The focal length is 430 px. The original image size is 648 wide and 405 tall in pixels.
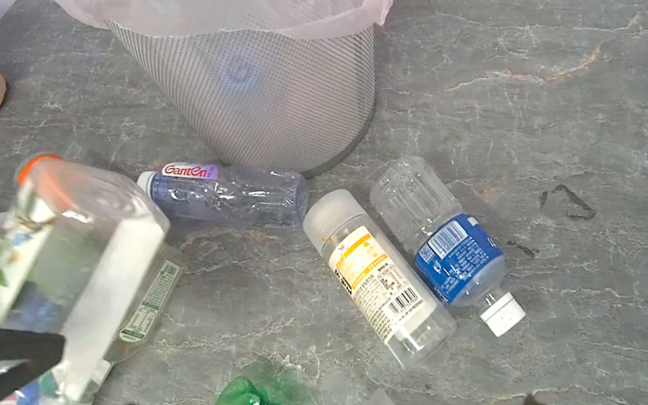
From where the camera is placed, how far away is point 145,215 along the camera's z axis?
225 mm

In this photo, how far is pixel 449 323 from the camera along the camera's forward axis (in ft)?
1.157

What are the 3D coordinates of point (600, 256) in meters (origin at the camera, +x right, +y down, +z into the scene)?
(0.253, 0.045, 0.394)

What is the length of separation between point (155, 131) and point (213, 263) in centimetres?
19.7

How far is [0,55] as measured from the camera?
672 millimetres

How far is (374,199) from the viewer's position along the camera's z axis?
40.3 centimetres

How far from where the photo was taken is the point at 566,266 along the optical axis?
39.5 centimetres

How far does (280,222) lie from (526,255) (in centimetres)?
23.9

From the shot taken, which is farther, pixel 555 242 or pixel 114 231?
pixel 555 242

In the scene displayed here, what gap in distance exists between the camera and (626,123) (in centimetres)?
44.3

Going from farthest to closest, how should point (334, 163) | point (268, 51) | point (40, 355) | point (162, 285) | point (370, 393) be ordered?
point (334, 163) > point (162, 285) > point (370, 393) > point (268, 51) > point (40, 355)

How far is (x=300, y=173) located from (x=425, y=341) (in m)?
0.211

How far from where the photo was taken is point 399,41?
0.543 m

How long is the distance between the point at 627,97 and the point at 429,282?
0.298 m

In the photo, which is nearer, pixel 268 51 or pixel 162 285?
pixel 268 51

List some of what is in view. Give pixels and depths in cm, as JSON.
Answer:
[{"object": "Ganten bottle", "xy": [223, 195], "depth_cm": 43.3}, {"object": "bin", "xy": [262, 105], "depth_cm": 36.2}]

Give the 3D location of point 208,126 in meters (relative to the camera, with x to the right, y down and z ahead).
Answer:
(-0.107, -0.067, 0.401)

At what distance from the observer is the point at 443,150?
1.530 feet
